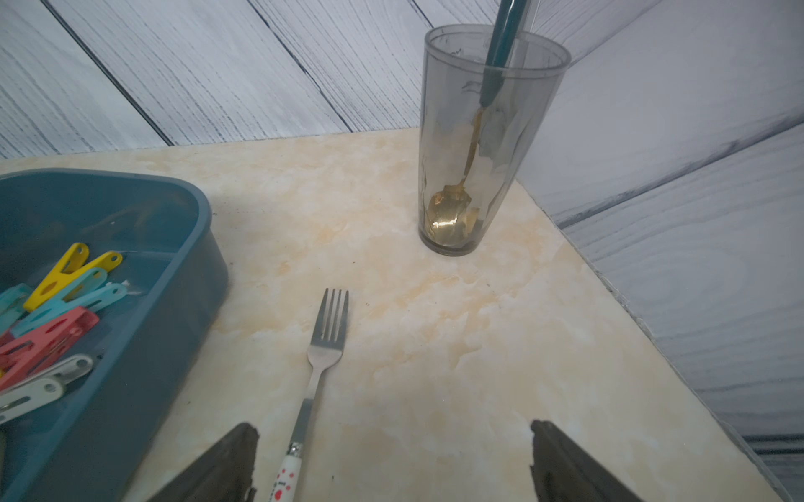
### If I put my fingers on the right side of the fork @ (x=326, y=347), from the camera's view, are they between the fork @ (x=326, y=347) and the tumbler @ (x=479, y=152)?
Yes.

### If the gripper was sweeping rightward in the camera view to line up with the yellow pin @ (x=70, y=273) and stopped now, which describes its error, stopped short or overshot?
Overshot.

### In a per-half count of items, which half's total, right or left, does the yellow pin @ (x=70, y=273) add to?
Left.

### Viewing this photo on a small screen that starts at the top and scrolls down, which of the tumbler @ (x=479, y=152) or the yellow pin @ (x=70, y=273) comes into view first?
The tumbler.

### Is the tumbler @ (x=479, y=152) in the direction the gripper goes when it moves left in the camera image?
No.

